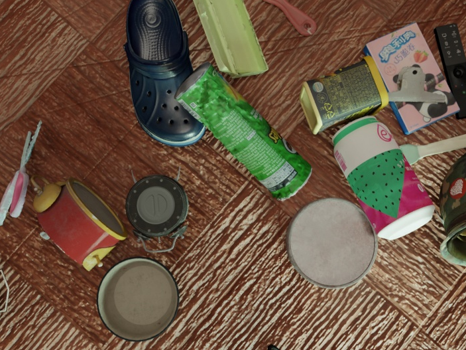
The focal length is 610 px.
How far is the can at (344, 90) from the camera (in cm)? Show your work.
Edges: (304, 113), (383, 80)
Real size ≈ 12.4 cm
Size in pixels = √((383 − 304)² + (113 − 80)²) = 86 px
Distance from the camera = focal length × real size / size in pixels = 610 × 12.4 / 86 = 88.0 cm
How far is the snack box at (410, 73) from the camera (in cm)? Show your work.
Edges: (389, 33), (433, 123)
Real size ≈ 15.4 cm
Size in pixels = √((433 − 389)² + (123 − 33)²) = 100 px
Distance from the camera = focal length × real size / size in pixels = 610 × 15.4 / 100 = 93.9 cm
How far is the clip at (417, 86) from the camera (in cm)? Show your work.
Edges: (388, 95), (446, 96)
Real size ≈ 8.6 cm
Size in pixels = √((446 − 388)² + (96 − 95)²) = 58 px
Distance from the camera = focal length × real size / size in pixels = 610 × 8.6 / 58 = 90.4 cm
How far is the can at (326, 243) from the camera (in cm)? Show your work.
Edges: (286, 243), (377, 243)
Real size ≈ 13.4 cm
Size in pixels = 377 − 286 = 91 px
Distance from the camera = focal length × real size / size in pixels = 610 × 13.4 / 91 = 89.8 cm
